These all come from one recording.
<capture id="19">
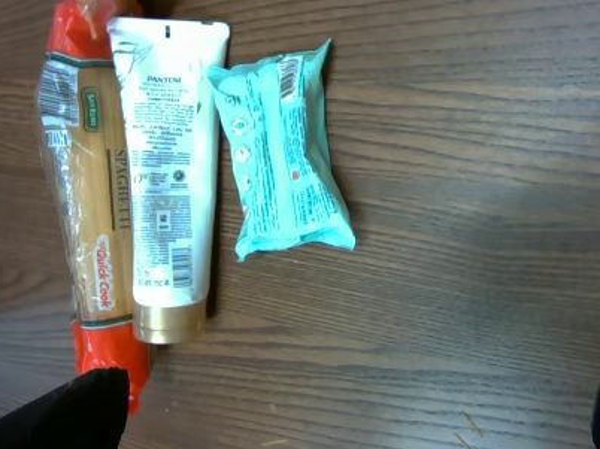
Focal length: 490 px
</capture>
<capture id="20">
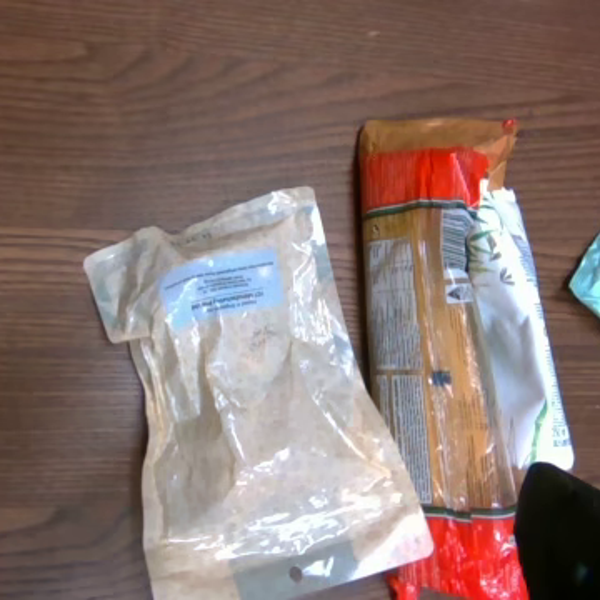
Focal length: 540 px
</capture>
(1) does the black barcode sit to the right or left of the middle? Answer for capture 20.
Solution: right
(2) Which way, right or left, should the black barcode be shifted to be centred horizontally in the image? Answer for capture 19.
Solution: right
